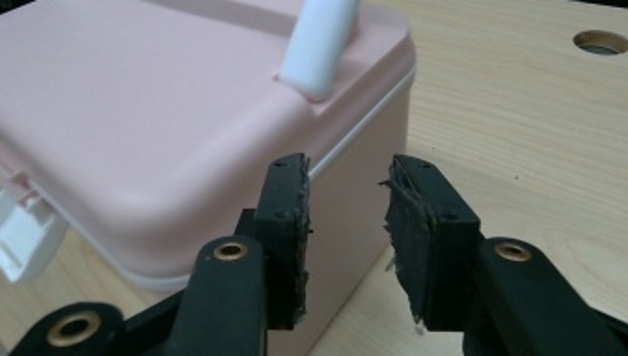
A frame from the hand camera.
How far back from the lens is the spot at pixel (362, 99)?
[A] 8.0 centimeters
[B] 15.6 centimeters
B
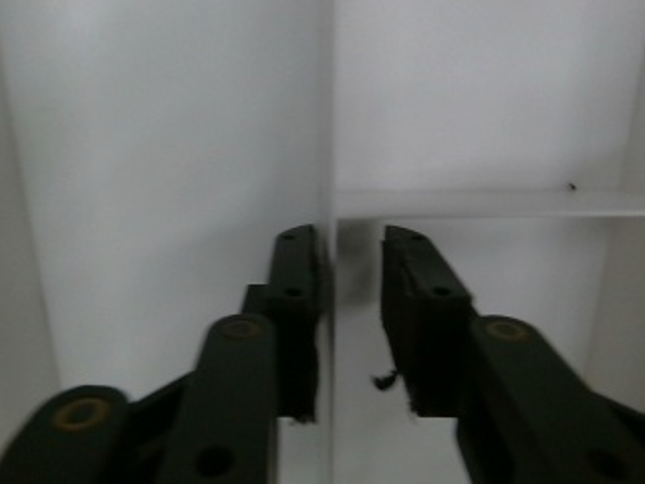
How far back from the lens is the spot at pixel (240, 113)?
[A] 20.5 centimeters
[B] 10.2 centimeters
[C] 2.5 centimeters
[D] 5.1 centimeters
B
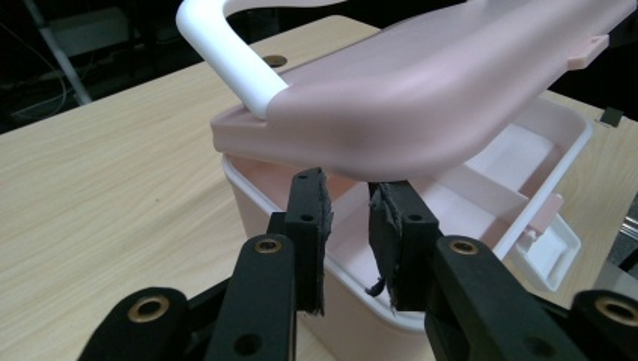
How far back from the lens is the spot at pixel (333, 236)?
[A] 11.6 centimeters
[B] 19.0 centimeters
B
